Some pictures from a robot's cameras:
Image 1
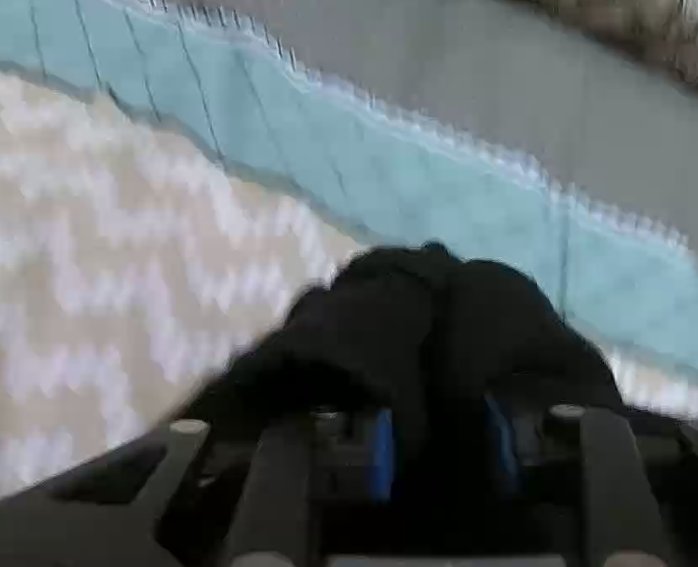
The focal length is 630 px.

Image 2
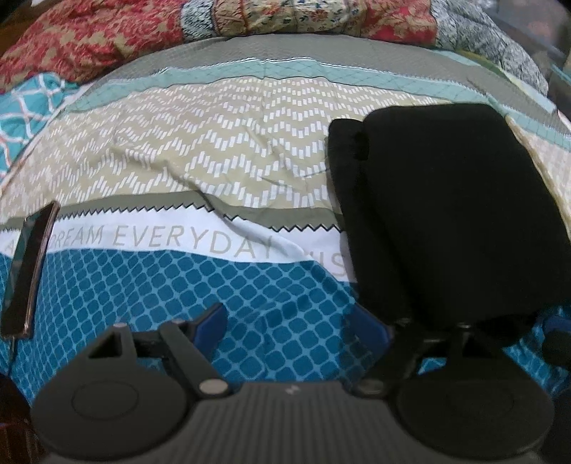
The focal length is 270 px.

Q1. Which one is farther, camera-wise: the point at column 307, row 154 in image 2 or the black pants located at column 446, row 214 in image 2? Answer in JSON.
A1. {"answer": "point at column 307, row 154 in image 2"}

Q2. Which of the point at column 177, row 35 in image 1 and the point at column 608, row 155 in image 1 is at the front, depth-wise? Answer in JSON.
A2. {"answer": "point at column 177, row 35 in image 1"}

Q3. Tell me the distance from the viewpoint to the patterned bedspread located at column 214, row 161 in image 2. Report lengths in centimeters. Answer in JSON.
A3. {"answer_cm": 23.0}

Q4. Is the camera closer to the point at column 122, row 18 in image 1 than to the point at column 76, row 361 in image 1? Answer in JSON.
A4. {"answer": false}

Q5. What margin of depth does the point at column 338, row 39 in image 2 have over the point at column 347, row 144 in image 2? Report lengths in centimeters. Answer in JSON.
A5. {"answer_cm": 24.9}

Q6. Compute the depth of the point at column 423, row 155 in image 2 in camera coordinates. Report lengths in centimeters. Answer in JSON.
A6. {"answer_cm": 15.9}

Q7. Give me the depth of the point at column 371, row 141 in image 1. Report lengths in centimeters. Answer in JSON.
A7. {"answer_cm": 29.4}

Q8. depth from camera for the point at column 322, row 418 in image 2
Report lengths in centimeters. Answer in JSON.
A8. {"answer_cm": 5.0}

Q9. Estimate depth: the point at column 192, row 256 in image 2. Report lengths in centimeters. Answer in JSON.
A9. {"answer_cm": 18.4}

